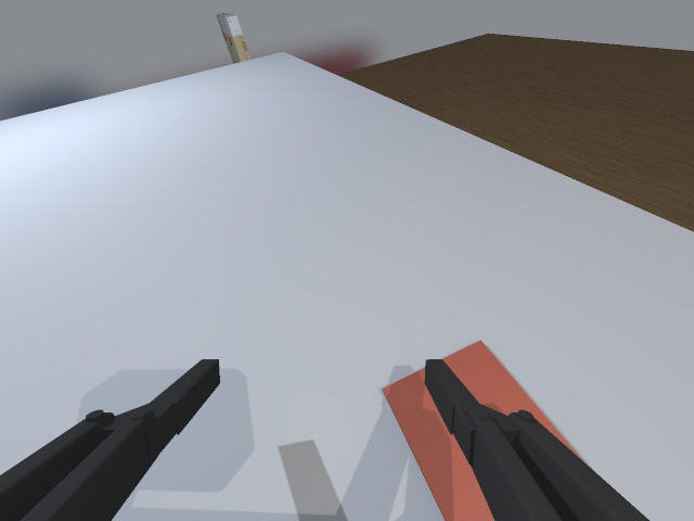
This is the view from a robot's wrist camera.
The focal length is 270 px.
How far does the point at (282,331) sit from the tile @ (442,447) in cm? Number only.
11.8
Distance of the tile @ (442,447) from camera < 20 centimetres?
Yes.
Could you check which is nearer to the camera, the point at (616,296) or the point at (77,214)?
point at (616,296)
Give me the depth of the point at (30,338). In cm, please. Number only.
22.1
Okay, the point at (288,429) versus the point at (282,331): which one's closer to the camera?
point at (288,429)
Give me the range from the camera to the point at (545,353). In cm, please. Number only.
15.9
